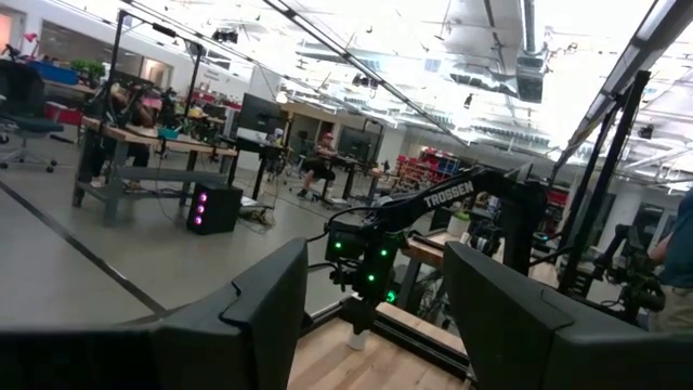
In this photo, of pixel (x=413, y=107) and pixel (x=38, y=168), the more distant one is pixel (x=413, y=107).
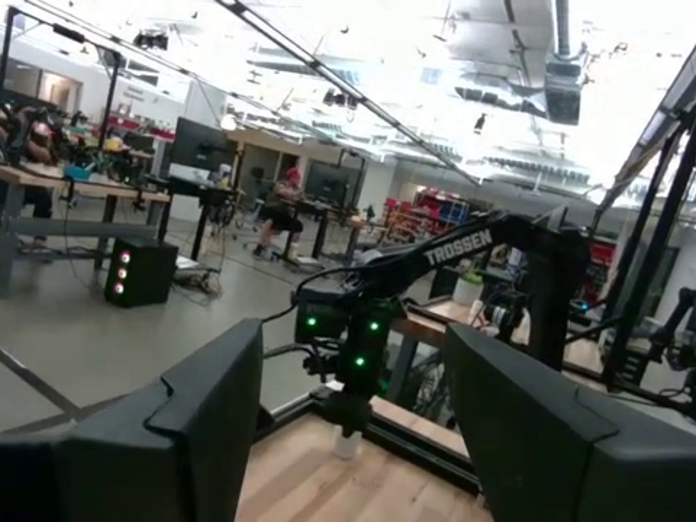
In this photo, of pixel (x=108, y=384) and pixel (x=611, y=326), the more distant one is pixel (x=108, y=384).
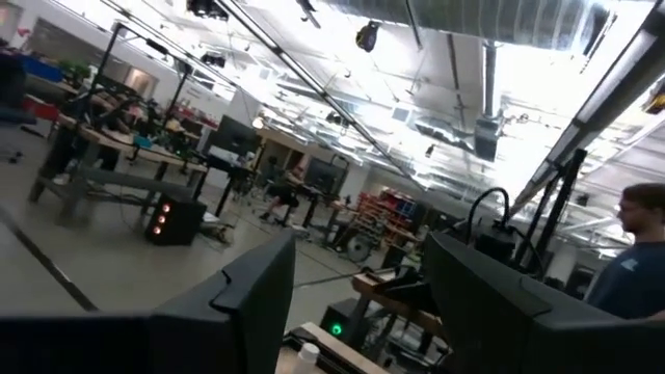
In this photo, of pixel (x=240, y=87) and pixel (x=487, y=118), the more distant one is pixel (x=240, y=87).
